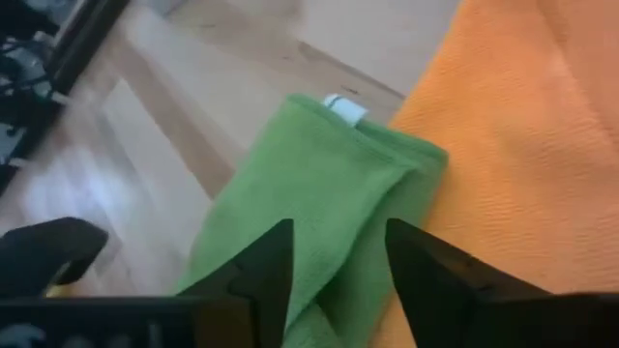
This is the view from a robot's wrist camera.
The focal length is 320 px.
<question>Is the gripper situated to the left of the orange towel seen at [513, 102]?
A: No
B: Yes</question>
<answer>B</answer>
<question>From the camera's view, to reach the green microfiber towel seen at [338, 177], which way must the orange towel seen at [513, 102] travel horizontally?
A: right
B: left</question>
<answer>B</answer>
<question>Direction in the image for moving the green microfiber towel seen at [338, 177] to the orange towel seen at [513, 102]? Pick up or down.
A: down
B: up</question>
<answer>B</answer>
